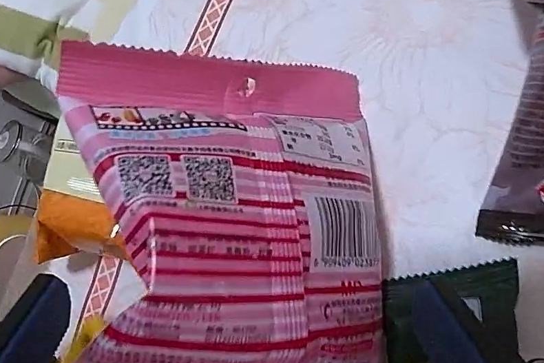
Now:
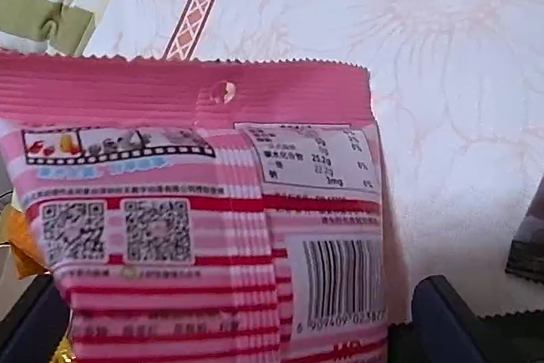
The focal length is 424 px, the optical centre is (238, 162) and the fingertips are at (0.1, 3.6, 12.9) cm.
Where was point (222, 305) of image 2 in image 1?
[260, 236]
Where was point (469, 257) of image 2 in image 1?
[444, 223]
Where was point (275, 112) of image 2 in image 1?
[284, 107]
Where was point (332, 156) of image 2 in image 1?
[332, 138]
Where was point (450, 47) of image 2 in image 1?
[425, 59]
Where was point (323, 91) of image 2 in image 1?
[322, 91]
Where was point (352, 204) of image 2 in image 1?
[349, 175]
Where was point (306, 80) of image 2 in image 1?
[309, 82]
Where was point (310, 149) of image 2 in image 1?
[315, 131]
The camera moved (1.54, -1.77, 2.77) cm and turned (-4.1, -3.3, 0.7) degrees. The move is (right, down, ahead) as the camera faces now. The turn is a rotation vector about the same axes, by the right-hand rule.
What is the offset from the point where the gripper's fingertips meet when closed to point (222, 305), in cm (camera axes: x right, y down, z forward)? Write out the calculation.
Match in image 1: (260, 236)
Lens distortion: small
Corrected for the turn = (260, 236) rotated by (4.1, 3.3, -0.7) degrees = (285, 205)
Shift in y = 205 - 305 = -100 px
Pixels from centre = 205 - 162 = 43 px
Depth = (focal length · move down - pixels from centre · move ahead) / shift = (424 · (-1.77) - 43 · 2.77) / (-100) = (-750.48 - 119.11) / (-100) = -869.59 / (-100) = 8.7 cm
Right of the camera ≈ -0.3 cm
Down from the camera ≈ 3.1 cm
Offset = (right, down, depth) - fingertips = (-0.3, 3.1, 8.7) - (0.1, 3.6, 12.9) = (-0.4, -0.5, -4.2) cm
Would the fingertips close on that exact spot? maybe
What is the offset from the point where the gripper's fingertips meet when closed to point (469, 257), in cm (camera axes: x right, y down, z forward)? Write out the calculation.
Match in image 1: (444, 223)
Lens distortion: too large to triangulate
Estimated depth ≈ 11.5 cm
Right of the camera ≈ 7.2 cm
Down from the camera ≈ 2.9 cm
Offset = (right, down, depth) - fingertips = (7.2, 2.9, 11.5) - (0.1, 3.6, 12.9) = (7.1, -0.7, -1.4) cm
Would the fingertips close on that exact spot? no
